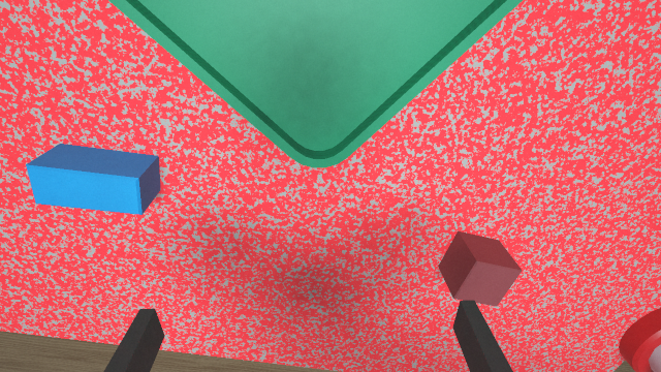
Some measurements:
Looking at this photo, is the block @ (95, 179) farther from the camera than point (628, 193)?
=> No
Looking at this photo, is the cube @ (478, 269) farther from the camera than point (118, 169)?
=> Yes
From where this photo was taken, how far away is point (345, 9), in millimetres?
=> Depth: 197 mm.
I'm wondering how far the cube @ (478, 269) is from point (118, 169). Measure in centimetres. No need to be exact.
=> I get 24 cm.
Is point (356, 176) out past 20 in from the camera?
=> No
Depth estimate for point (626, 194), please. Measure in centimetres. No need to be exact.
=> Close to 27 cm.
